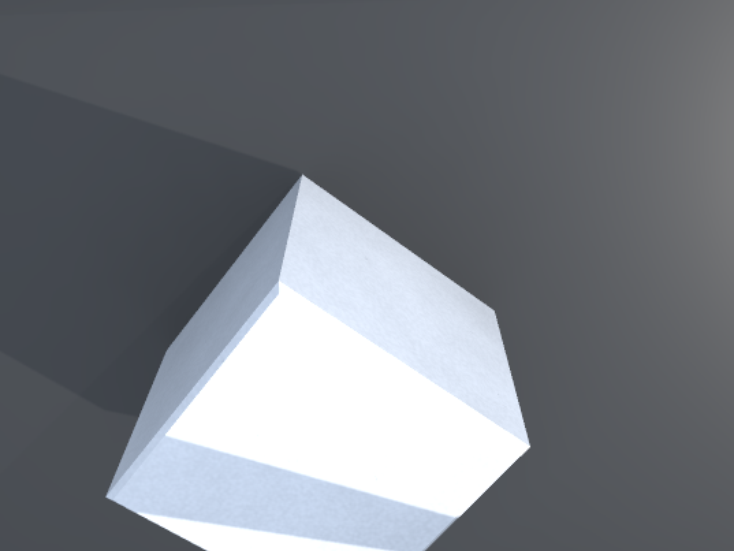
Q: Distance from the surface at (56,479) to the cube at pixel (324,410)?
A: 9.5 centimetres
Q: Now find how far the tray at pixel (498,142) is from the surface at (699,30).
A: 4.1 centimetres
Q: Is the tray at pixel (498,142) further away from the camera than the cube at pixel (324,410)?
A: yep
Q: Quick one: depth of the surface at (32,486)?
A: 20.3 centimetres
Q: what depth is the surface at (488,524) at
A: 20.8 centimetres
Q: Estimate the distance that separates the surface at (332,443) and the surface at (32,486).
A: 9.7 centimetres
